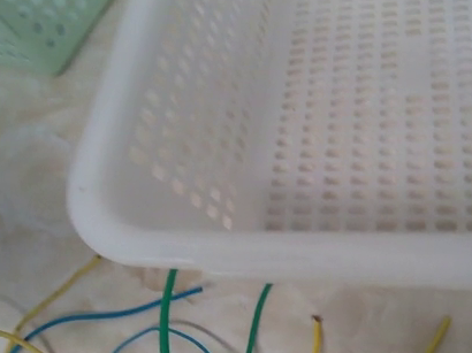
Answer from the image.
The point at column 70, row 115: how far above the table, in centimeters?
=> 0.0 cm
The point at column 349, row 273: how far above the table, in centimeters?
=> 11.0 cm
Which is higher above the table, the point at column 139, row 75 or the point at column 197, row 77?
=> the point at column 139, row 75
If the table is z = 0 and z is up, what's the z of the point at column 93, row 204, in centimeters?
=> 10.9 cm
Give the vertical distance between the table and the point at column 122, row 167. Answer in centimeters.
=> 10.1 cm
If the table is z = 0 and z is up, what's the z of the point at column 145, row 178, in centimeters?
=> 8.8 cm
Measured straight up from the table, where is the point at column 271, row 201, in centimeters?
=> 0.0 cm
